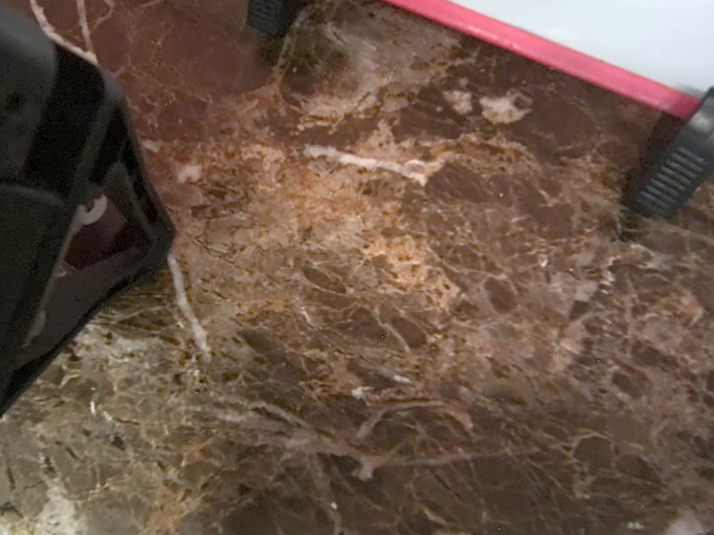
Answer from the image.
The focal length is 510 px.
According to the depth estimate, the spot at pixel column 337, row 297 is 15.8cm from the camera.
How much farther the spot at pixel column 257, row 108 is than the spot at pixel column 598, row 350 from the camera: 2.9cm.
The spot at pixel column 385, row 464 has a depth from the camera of 14.0cm.
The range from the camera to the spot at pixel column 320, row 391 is 14.7cm.
